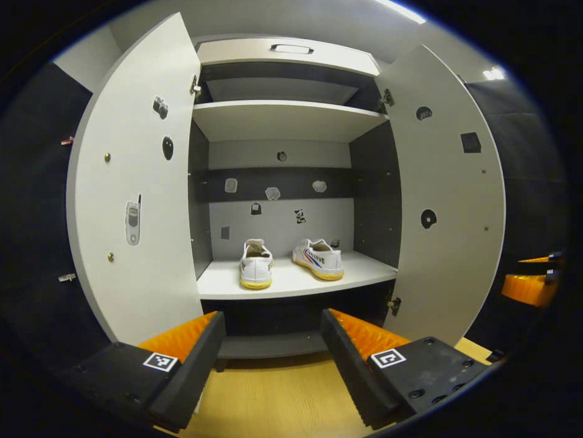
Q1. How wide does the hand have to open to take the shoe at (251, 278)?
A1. approximately 6.6 centimeters

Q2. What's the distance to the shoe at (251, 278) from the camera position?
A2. approximately 37.7 centimeters

